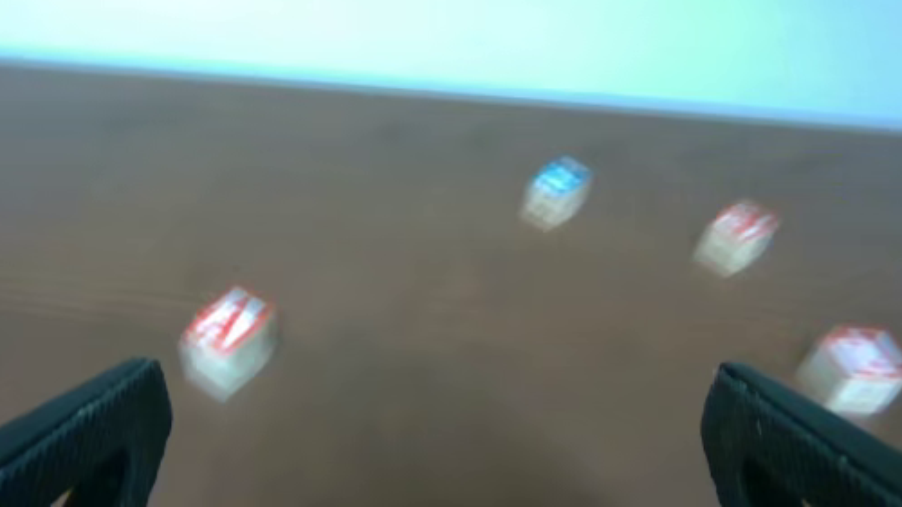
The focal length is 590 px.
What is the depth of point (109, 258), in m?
0.370
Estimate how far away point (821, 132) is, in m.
0.622
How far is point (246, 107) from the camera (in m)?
0.558
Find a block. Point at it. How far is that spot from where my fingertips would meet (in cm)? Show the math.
Where the fingertips would meet: at (426, 391), depth ≈ 9.5 cm
Block: at (854, 374), depth ≈ 30.8 cm
Ahead = object depth - fingertip depth = 30.8 - 9.5 = 21.3 cm
Right of the fingertips ≈ 22.5 cm
Down from the fingertips ≈ 6.8 cm
Distance = sqrt(ahead^2 + right^2 + down^2) = sqrt(21.3^2 + 22.5^2 + 6.8^2) = 31.7 cm
